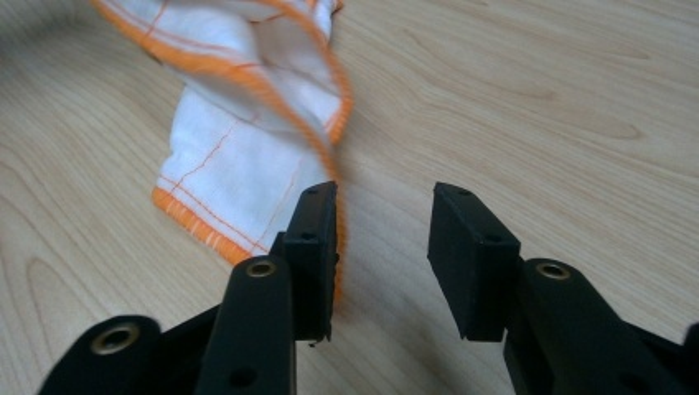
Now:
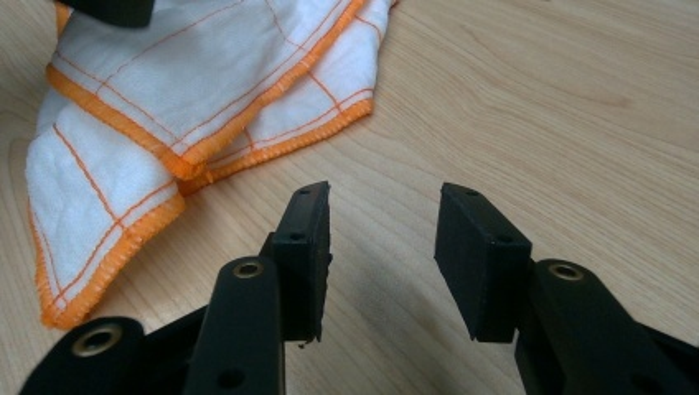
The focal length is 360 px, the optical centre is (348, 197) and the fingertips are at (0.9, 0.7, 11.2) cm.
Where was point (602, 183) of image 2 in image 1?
[528, 169]
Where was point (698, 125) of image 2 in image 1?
[613, 114]
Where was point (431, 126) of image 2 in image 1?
[373, 125]
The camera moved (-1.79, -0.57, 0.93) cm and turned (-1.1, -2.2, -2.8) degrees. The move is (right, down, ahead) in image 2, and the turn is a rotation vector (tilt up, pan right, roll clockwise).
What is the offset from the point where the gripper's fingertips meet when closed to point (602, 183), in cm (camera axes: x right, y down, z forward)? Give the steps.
Match in image 1: (528, 169)
Lens distortion: small
Corrected for the turn = (528, 169) rotated by (1.1, 2.2, 2.8) degrees = (547, 171)
Disparity in x = 547 - 602 = -55 px
Pixels from centre = 547 - 348 = 199 px
Depth = (focal length * move right - pixels from centre * move ahead) / disparity = (360 * (-1.79) - 199 * 0.93) / (-55) = (-644.4 - 185.07) / (-55) = -829.47 / (-55) = 15.1 cm
Right of the camera = (x - centre x) * depth / focal length = (602 - 348) * 15.1 / 360 = 10.7 cm
Down from the camera = (y - centre y) * depth / focal length = (183 - 197) * 15.1 / 360 = -0.6 cm
From the fingertips = (right, down, depth) - fingertips = (10.7, -0.6, 15.1) - (0.9, 0.7, 11.2) = (9.8, -1.3, 3.9) cm
Is that point where the fingertips would close? no
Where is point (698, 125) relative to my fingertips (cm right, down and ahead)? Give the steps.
Match in image 1: (613, 114)
Lens distortion: small
Corrected for the turn = (613, 114) rotated by (1.1, 2.2, 2.8) degrees = (640, 118)
Disparity in x = 640 - 698 = -58 px
Pixels from centre = 640 - 348 = 292 px
Depth = (focal length * move right - pixels from centre * move ahead) / disparity = (360 * (-1.79) - 292 * 0.93) / (-58) = (-644.4 - 271.56) / (-58) = -915.96 / (-58) = 15.8 cm
Right of the camera = (x - centre x) * depth / focal length = (698 - 348) * 15.8 / 360 = 15.4 cm
Down from the camera = (y - centre y) * depth / focal length = (125 - 197) * 15.8 / 360 = -3.2 cm
From the fingertips = (right, down, depth) - fingertips = (15.4, -3.2, 15.8) - (0.9, 0.7, 11.2) = (14.5, -3.9, 4.6) cm
Is that point where the fingertips would close? no
